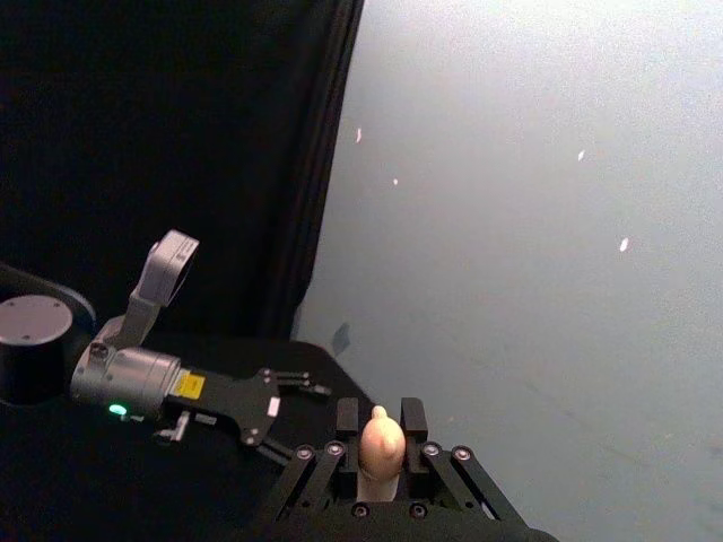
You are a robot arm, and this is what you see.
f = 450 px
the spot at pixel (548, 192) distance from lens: 20 in
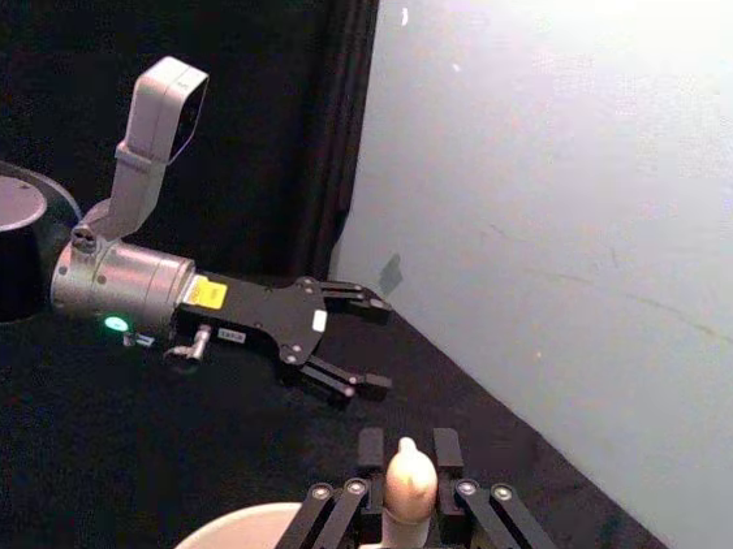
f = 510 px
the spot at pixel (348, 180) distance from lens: 39 in
